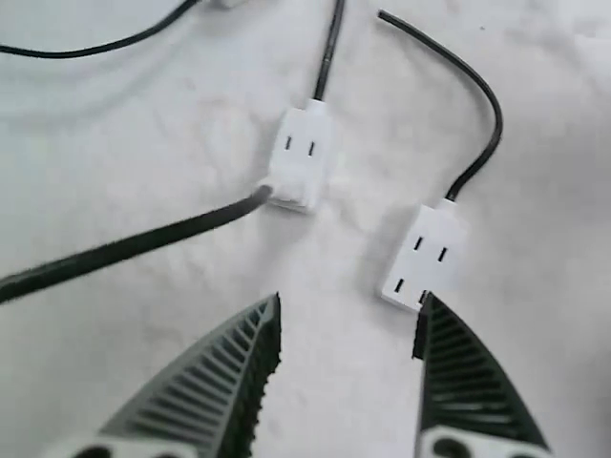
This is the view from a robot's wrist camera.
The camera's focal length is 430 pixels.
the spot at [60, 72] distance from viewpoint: 0.258m
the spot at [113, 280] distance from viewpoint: 0.248m
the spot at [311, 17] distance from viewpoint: 0.231m
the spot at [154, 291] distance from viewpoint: 0.244m
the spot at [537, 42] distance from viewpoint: 0.212m
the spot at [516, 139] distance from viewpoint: 0.213m
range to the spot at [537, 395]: 0.206m
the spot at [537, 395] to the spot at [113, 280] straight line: 0.230m
